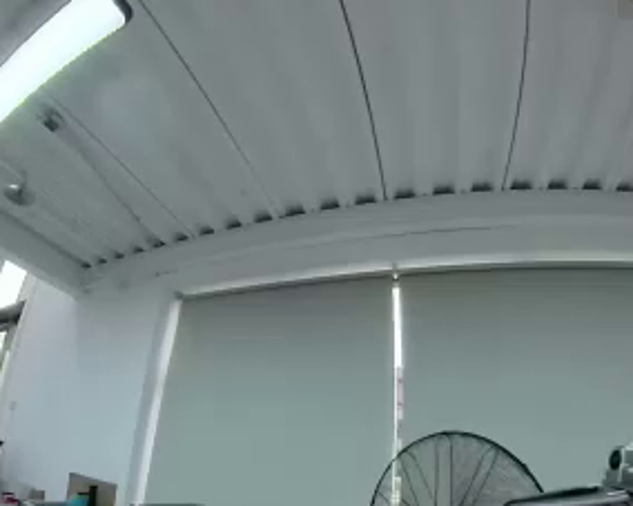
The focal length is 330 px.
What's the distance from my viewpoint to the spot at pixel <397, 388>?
Maybe 1.853 metres.
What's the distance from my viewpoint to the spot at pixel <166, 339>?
Maybe 2.462 metres.
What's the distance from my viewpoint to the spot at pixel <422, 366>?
Maybe 1.897 metres.
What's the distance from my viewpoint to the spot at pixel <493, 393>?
Maybe 1.707 metres.
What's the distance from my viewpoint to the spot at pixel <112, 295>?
Maybe 2.779 metres.
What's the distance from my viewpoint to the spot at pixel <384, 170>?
Maybe 2.086 metres.
